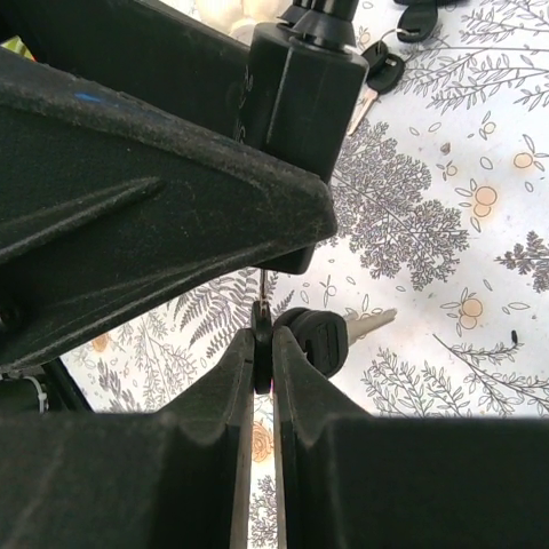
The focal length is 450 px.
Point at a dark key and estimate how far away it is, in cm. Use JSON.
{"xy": [420, 17], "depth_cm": 25.8}
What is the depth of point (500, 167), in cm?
23.5
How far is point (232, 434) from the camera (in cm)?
6.5
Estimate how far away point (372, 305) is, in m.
0.271
